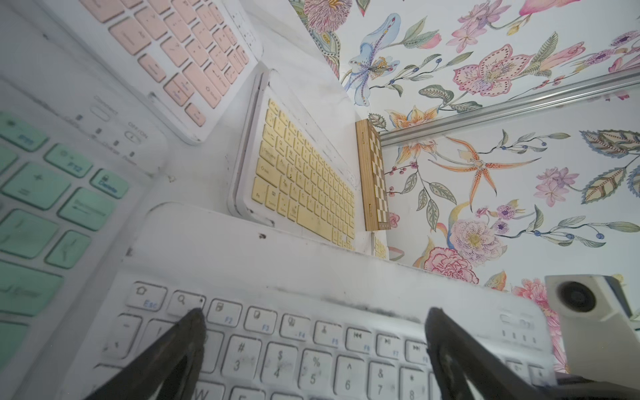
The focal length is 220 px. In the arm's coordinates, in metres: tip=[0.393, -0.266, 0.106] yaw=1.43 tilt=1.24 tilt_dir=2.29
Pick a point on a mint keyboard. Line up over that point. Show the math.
Mint keyboard: pixel (56, 182)
Where the gripper would land: (182, 308)
Error right in the image ≈ -0.067 m
Error up in the image ≈ 0.054 m
Image right, in the arm's axes = (cos(yaw), sin(yaw)) = (cos(1.43), sin(1.43)) = (0.140, 0.990)
Image up, in the arm's axes = (-sin(yaw), cos(yaw)) = (-0.990, 0.140)
Move = error right × image right + error up × image up = -0.067 × (0.140, 0.990) + 0.054 × (-0.990, 0.140) = (-0.063, -0.059) m
Target = tip + move = (0.393, -0.266) + (-0.063, -0.059) = (0.330, -0.325) m
Distance to move = √((-0.063)² + (-0.059)²) = 0.086 m
Already lined up (within 0.02 m)? 0.086 ≥ 0.02, so no
